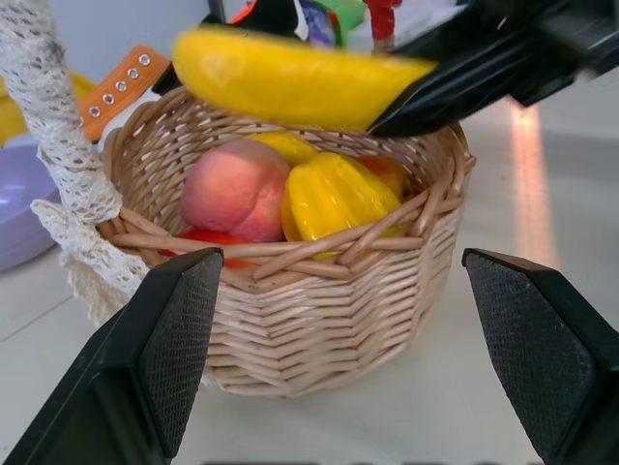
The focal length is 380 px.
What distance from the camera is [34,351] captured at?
0.244m

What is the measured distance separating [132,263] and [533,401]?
13.8 centimetres

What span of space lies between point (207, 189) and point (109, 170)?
0.053 m

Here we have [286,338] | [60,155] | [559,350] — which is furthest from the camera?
[286,338]

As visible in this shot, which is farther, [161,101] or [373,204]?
[161,101]

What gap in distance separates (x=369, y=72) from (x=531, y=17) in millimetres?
60

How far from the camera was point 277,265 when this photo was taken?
5.57 inches

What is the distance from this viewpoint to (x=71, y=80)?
131 mm

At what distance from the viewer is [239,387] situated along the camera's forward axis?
0.639 feet

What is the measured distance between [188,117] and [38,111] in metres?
0.145

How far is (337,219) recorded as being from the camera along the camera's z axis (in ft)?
0.634

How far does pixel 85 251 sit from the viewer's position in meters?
0.155

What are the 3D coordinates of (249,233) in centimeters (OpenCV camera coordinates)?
(-3.6, 0.1, 23.3)

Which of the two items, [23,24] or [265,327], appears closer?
[23,24]

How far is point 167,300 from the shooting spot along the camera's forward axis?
0.070 meters

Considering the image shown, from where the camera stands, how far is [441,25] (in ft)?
0.626

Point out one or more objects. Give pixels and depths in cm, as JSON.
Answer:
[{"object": "basket", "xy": [329, 320], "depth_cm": 16.7}]

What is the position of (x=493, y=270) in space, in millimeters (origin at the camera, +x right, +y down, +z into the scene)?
(43, 9, 89)
